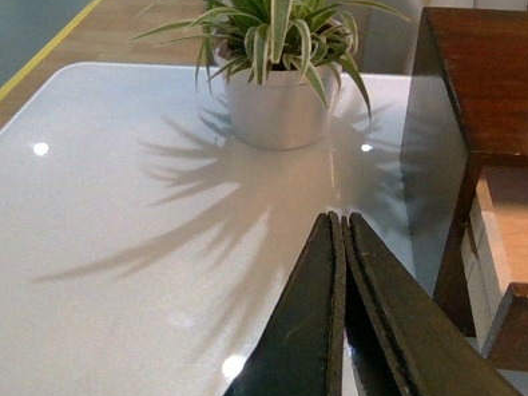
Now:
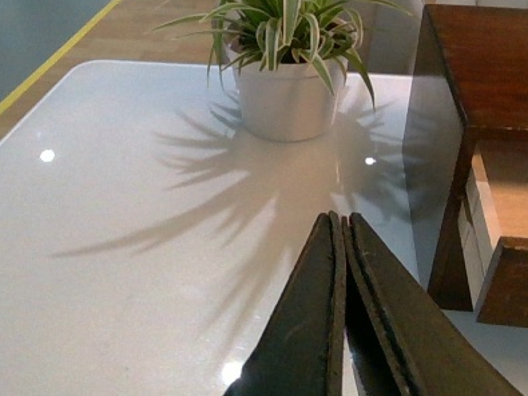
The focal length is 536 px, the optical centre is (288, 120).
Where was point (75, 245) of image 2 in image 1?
[58, 268]
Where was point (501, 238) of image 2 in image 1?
[512, 285]
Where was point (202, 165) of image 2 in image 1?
[192, 176]
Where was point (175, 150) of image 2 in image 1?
[163, 161]
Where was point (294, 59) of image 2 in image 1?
[285, 66]
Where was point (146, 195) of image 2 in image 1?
[132, 211]
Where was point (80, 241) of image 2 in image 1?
[63, 263]
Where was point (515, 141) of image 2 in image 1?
[523, 167]
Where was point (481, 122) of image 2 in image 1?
[487, 146]
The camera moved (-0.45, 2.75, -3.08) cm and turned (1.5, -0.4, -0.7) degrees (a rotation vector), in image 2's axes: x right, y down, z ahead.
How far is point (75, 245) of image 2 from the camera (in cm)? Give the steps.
In image 1: (58, 268)
Lens distortion: small
Without the rotation = (58, 268) rotated by (-1.5, 0.4, 0.7) degrees = (59, 280)
Disparity in y = 280 - 245 = 35 px
Pixels from centre = 280 - 120 = 160 px
Depth = (focal length * move down - pixels from centre * move ahead) / disparity = (536 * 2.75 - 160 * (-3.08)) / 35 = (1474 - (-492.8)) / 35 = 1966.8 / 35 = 56.2 cm
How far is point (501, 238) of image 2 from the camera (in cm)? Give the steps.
In image 1: (512, 285)
Lens distortion: small
Without the rotation = (512, 285) rotated by (-1.5, 0.4, 0.7) degrees = (516, 304)
Disparity in y = 304 - 238 = 66 px
Pixels from centre = 304 - 120 = 184 px
Depth = (focal length * move down - pixels from centre * move ahead) / disparity = (536 * 2.75 - 184 * (-3.08)) / 66 = (1474 - (-566.72)) / 66 = 2040.72 / 66 = 30.9 cm
